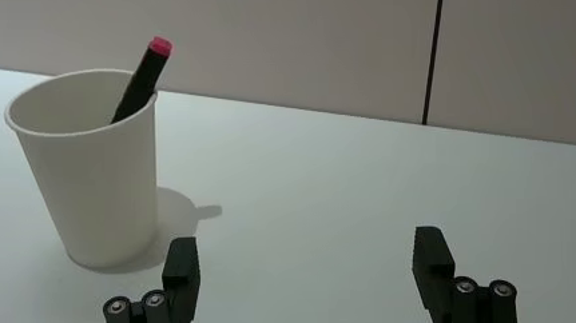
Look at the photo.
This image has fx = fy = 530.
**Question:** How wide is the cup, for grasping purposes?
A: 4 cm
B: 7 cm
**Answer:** B

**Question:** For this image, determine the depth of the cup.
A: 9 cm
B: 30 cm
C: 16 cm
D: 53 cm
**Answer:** B

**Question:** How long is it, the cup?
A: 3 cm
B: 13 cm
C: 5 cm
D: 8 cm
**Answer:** B

